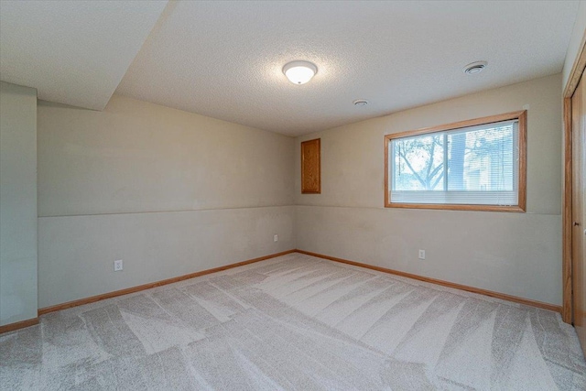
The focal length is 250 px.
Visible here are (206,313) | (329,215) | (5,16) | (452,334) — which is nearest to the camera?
(5,16)

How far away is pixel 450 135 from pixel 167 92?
11.8ft

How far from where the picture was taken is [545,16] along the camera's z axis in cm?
172

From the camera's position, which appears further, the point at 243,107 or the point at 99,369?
the point at 243,107

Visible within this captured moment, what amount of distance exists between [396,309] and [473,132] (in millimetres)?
2343

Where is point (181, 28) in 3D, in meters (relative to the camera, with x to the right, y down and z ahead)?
(-0.81, -1.21, 1.83)

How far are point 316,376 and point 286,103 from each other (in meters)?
3.00

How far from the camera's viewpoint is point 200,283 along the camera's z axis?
338 cm

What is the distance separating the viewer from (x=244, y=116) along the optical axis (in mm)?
3926

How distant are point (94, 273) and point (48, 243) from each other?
1.77ft

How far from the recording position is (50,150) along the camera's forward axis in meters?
2.63

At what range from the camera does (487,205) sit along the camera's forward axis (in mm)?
2979

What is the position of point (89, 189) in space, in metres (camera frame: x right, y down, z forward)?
(-2.33, -0.07, 2.86)

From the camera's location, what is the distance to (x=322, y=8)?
164cm

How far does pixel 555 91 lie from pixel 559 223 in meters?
1.34

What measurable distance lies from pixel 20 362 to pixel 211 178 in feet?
8.86

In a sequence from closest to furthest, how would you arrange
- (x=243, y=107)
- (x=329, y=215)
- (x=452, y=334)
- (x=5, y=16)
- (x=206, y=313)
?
(x=5, y=16) < (x=452, y=334) < (x=206, y=313) < (x=243, y=107) < (x=329, y=215)

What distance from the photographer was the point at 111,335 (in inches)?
83.6

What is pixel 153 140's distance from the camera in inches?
131

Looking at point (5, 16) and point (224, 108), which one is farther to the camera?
point (224, 108)

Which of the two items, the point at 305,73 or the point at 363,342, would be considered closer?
the point at 363,342

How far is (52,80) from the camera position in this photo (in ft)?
7.26

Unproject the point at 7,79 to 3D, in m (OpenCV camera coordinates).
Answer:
(-2.48, -1.01, 2.18)
